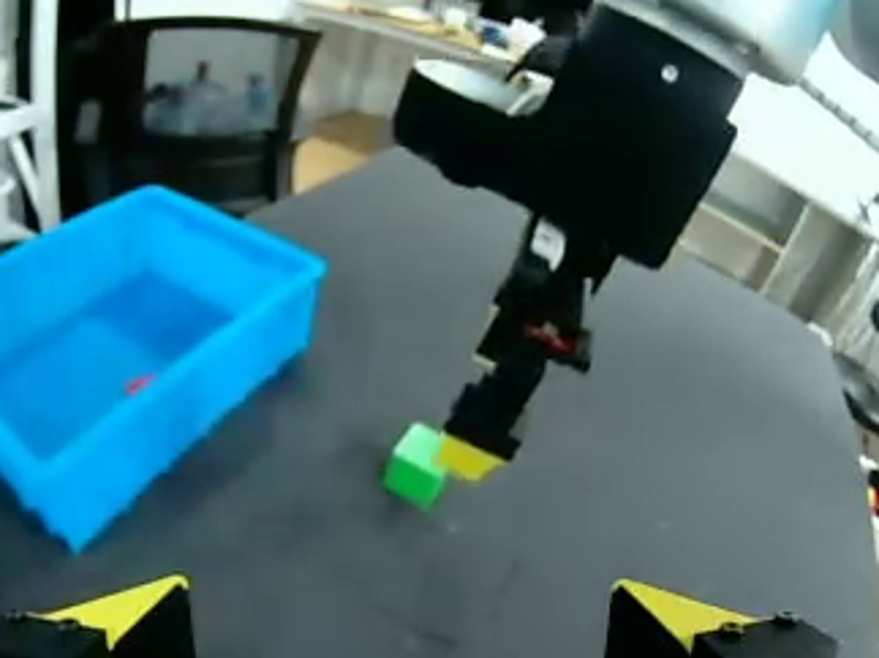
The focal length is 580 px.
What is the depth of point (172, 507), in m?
0.28
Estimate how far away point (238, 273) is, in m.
0.39
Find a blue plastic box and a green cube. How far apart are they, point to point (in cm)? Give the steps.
Blue plastic box: pixel (93, 349), depth ≈ 35.2 cm
Green cube: pixel (415, 474), depth ≈ 31.6 cm
Offset across the image ≈ 22.9 cm
Depth offset = 35.2 − 31.6 = 3.6 cm
Distance = √(offset across the image² + depth offset²) = √(22.9² + 3.6²) = 23.2 cm
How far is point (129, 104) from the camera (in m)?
0.96
